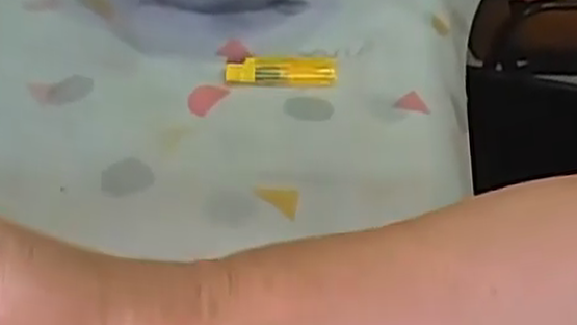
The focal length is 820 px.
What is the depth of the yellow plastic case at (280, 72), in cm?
58.5
